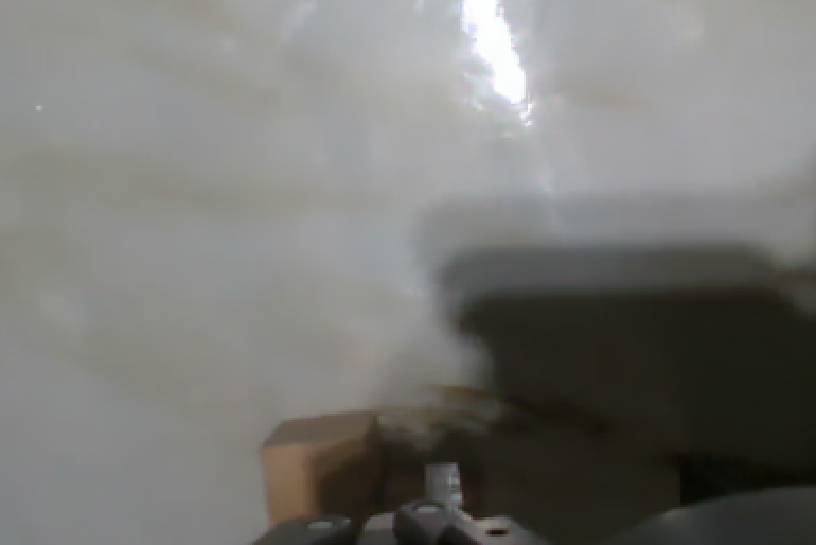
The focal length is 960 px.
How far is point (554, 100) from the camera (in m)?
0.280
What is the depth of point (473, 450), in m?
0.292
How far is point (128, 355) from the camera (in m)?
0.295
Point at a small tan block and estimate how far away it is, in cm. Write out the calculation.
Pixel: (318, 452)
Opposite edges: (264, 470), (380, 464)
Apparent size = √((380 − 264)² + (470 − 464)²) = 116 px
Physical size ≈ 3.3 cm
Depth = focal length × physical size / apparent size = 960 × 3.3 / 116 = 27.3 cm
